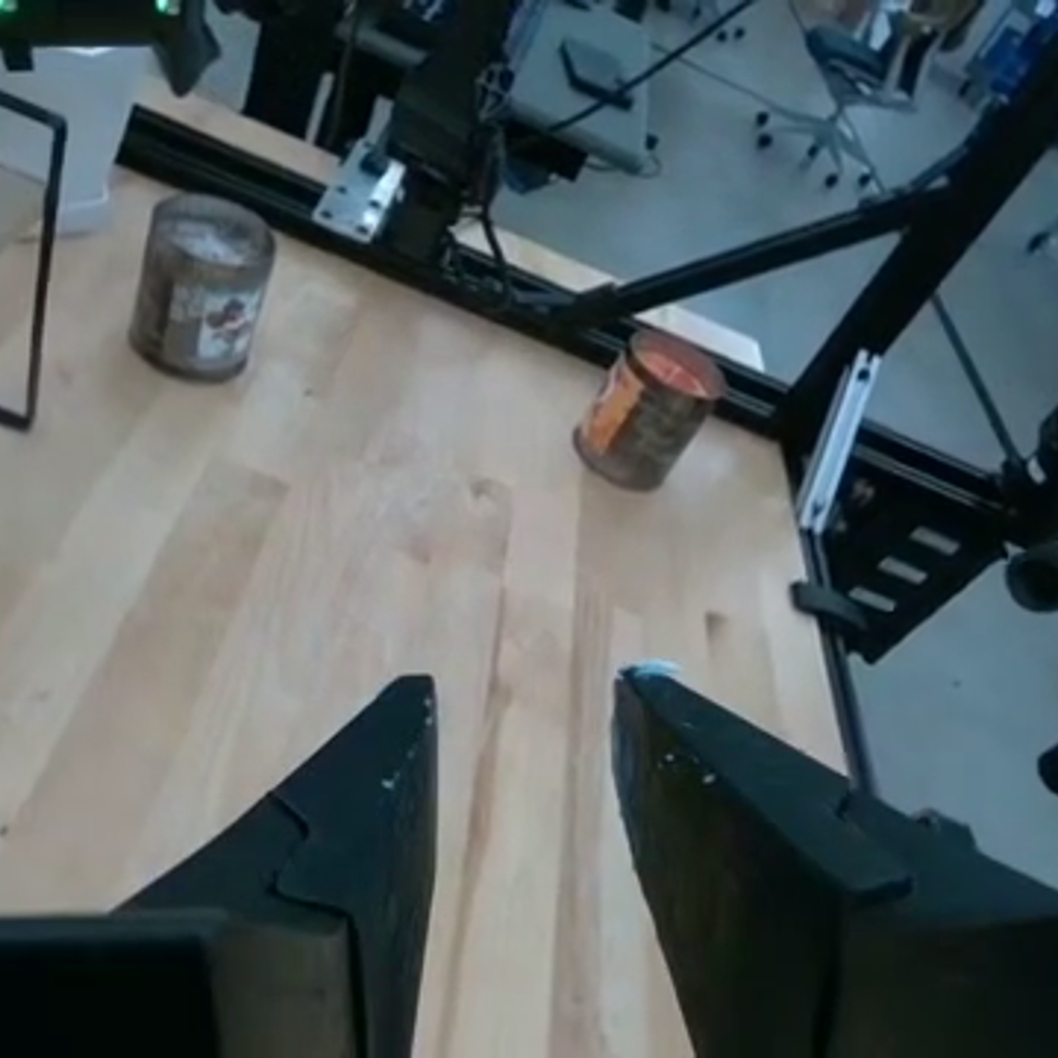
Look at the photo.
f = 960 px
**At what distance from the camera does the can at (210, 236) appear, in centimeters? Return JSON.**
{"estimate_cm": 55.9}

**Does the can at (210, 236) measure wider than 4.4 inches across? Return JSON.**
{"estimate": false}

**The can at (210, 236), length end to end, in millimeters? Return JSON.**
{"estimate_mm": 109}

